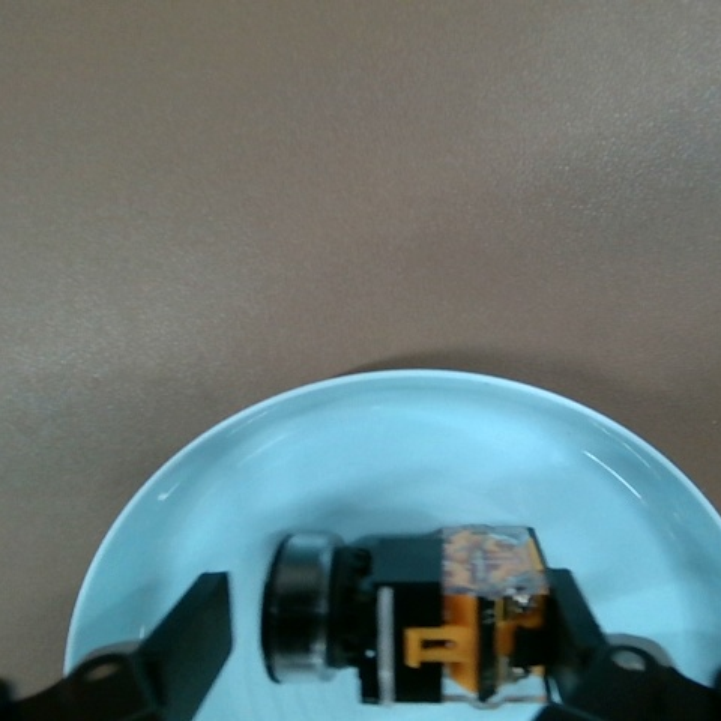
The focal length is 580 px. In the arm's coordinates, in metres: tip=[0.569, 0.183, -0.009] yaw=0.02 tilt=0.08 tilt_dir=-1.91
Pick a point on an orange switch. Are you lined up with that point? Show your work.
Orange switch: pixel (421, 616)
Spot straight below the gripper: (388, 587)
Gap right in the picture ≈ 0.011 m
Gap up in the picture ≈ 0.011 m, ignoring height (the point only appears below the landing spot because of the viewpoint)
Picture right, in the arm's axes = (cos(yaw), sin(yaw)) = (cos(0.02), sin(0.02)) = (1.000, 0.020)
Picture up, in the arm's axes = (-sin(yaw), cos(yaw)) = (-0.020, 1.000)
Move = gap right × picture right + gap up × picture up = 0.011 × (1.000, 0.020) + 0.011 × (-0.020, 1.000) = (0.011, 0.011) m
New position = tip + move = (0.569, 0.183) + (0.011, 0.011) = (0.580, 0.194) m
Length of the move = √(0.011² + 0.011²) = 0.016 m
Lined up (within 0.02 m)? 0.016 < 0.02, so yes
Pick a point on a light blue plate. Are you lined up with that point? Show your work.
Light blue plate: pixel (436, 452)
Spot straight below the gripper: (388, 587)
Gap right in the picture ≈ 0.015 m
Gap up in the picture ≈ 0.039 m
Picture right, in the arm's axes = (cos(yaw), sin(yaw)) = (cos(0.02), sin(0.02)) = (1.000, 0.020)
Picture up, in the arm's axes = (-sin(yaw), cos(yaw)) = (-0.020, 1.000)
Move = gap right × picture right + gap up × picture up = 0.015 × (1.000, 0.020) + 0.039 × (-0.020, 1.000) = (0.014, 0.039) m
New position = tip + move = (0.569, 0.183) + (0.014, 0.039) = (0.583, 0.222) m
Length of the move = √(0.014² + 0.039²) = 0.041 m
Lined up (within 0.02 m)? 0.041 ≥ 0.02, so no
